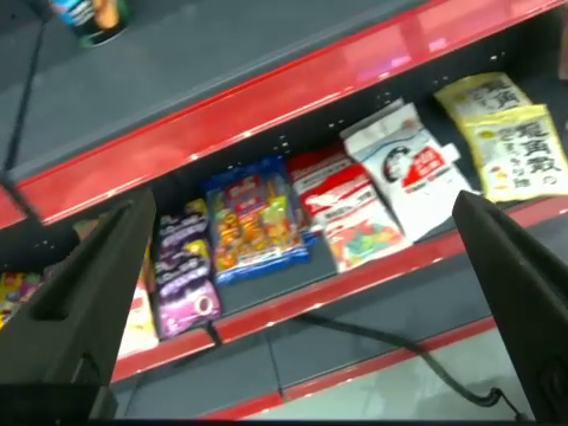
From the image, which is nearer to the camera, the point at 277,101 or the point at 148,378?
the point at 277,101

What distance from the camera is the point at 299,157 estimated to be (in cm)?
78.9

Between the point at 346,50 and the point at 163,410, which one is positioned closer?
the point at 346,50

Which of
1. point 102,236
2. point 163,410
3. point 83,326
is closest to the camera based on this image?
point 83,326

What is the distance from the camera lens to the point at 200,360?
1.021 meters

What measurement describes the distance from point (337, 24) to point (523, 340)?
27.2 cm

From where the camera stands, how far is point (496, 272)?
0.105 m

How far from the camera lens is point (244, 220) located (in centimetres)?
70.8

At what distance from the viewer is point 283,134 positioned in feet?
2.501

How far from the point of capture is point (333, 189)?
68.0 centimetres

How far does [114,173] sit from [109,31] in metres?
0.184

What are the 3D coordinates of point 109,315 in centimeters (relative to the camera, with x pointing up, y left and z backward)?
(-2.4, 4.1, -9.2)

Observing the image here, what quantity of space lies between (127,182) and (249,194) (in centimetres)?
41.3

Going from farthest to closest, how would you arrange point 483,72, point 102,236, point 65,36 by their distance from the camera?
point 483,72 → point 65,36 → point 102,236

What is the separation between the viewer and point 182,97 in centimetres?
30.7

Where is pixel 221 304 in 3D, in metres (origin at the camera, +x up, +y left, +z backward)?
(-0.158, 0.107, -0.665)

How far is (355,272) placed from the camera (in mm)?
643

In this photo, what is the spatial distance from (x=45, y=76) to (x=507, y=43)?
0.767 metres

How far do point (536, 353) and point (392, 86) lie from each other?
2.388 feet

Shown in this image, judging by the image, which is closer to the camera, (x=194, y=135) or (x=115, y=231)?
(x=115, y=231)

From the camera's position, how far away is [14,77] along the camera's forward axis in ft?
1.436

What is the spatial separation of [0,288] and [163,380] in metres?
0.449

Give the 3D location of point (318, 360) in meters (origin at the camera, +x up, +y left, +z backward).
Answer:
(-0.363, -0.085, -0.956)
